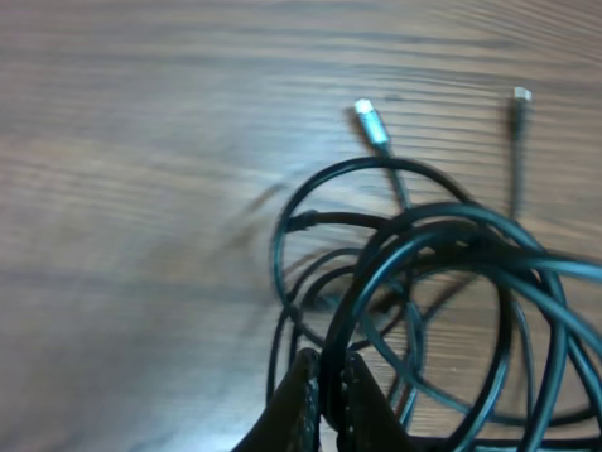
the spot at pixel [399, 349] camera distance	27.3 cm
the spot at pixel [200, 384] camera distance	25.2 cm
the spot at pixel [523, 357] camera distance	28.7 cm
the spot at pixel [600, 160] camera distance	29.4 cm
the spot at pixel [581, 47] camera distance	28.8 cm
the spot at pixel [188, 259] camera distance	24.8 cm
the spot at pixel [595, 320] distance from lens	29.8 cm
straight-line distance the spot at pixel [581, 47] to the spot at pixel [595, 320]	20.8 cm
